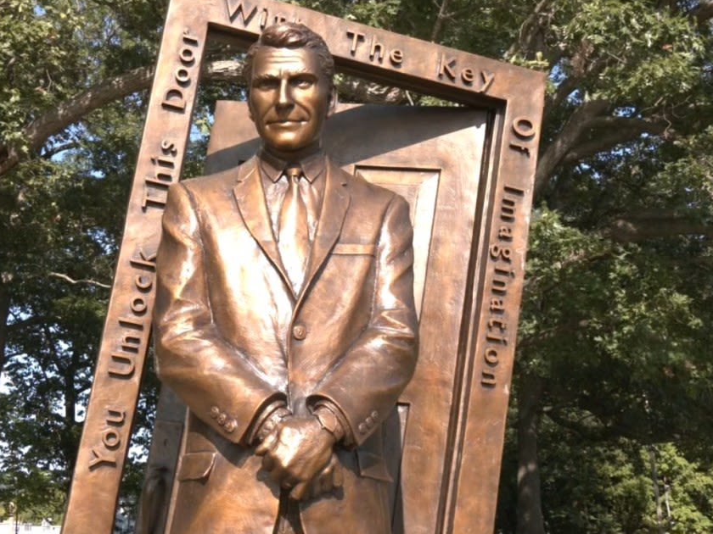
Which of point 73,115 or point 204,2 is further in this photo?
point 73,115

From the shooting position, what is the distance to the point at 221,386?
3.32 m

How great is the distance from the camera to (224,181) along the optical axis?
3954 mm

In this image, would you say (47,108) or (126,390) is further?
(47,108)

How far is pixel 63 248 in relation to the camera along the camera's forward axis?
65.3 feet

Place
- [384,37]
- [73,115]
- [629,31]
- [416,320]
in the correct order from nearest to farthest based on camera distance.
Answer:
[416,320] < [384,37] < [629,31] < [73,115]

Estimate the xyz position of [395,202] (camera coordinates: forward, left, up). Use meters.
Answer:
(4.02, -0.14, 0.24)

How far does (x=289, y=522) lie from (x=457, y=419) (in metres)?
1.26

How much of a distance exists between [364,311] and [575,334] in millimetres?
13133

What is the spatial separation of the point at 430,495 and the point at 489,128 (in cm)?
167

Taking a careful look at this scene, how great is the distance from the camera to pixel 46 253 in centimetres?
1992

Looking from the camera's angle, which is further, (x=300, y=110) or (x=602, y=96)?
(x=602, y=96)

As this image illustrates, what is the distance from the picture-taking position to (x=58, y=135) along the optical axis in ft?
66.2

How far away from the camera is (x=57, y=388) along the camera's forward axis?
23132mm

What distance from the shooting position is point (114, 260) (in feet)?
63.8

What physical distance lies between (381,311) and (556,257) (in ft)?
34.9

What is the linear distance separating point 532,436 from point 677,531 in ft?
42.5

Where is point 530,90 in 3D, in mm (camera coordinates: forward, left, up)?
(4756, -762, 778)

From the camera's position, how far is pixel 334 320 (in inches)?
143

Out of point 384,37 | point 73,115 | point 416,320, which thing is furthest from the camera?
point 73,115

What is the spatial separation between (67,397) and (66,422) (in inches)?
55.3

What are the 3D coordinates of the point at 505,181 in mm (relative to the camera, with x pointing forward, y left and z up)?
(4633, -638, 366)

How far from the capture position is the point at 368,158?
4941 mm
